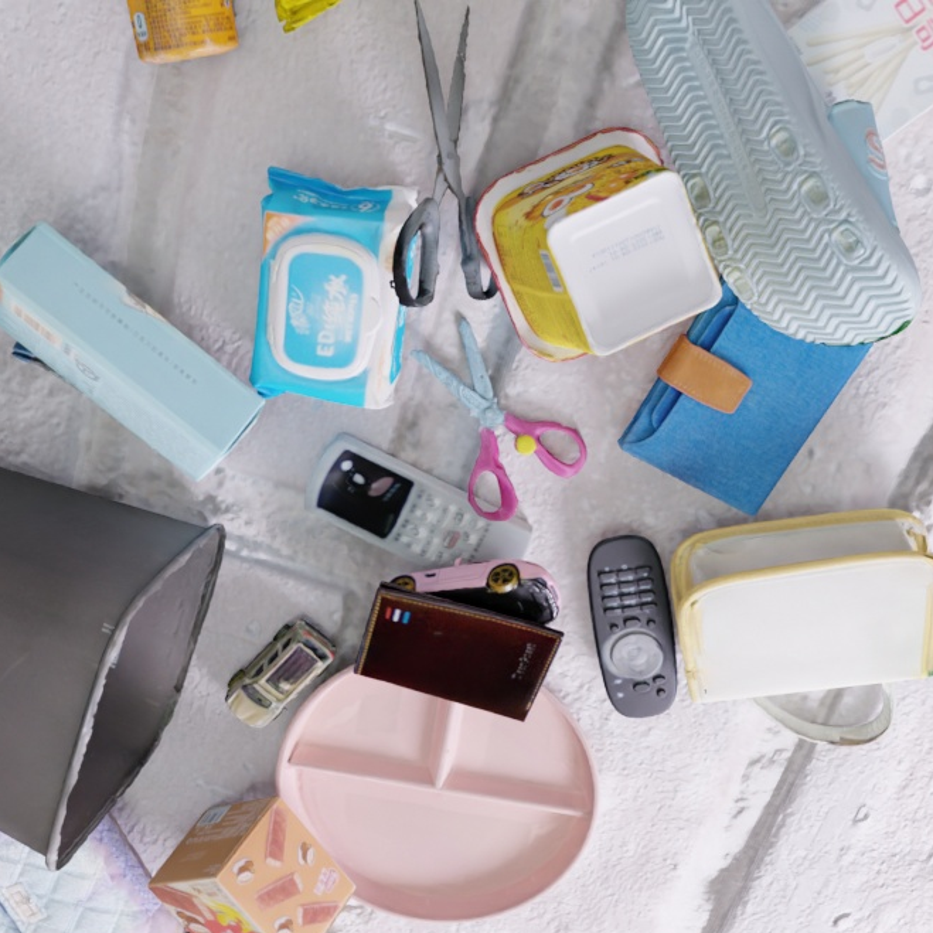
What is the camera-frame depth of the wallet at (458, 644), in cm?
84.0
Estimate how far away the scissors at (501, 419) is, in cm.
82.3
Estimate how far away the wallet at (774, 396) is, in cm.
79.4
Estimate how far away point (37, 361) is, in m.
0.823
